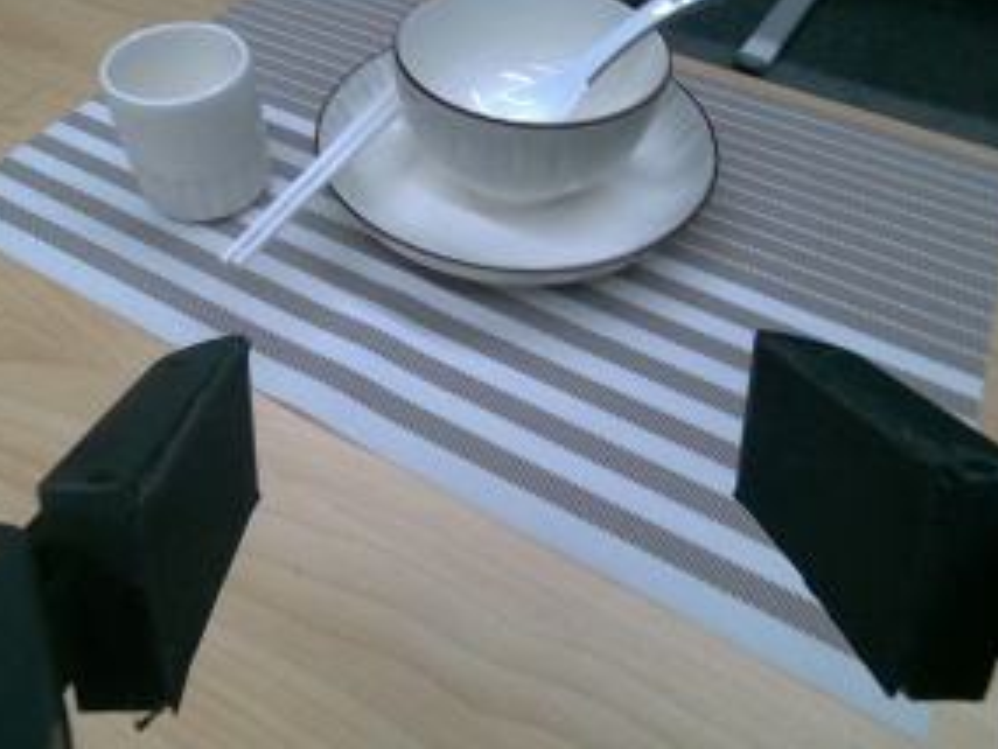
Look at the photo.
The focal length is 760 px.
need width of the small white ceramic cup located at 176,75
2.3 inches
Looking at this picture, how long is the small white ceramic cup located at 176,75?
3.4 inches
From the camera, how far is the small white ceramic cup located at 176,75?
13.7 inches
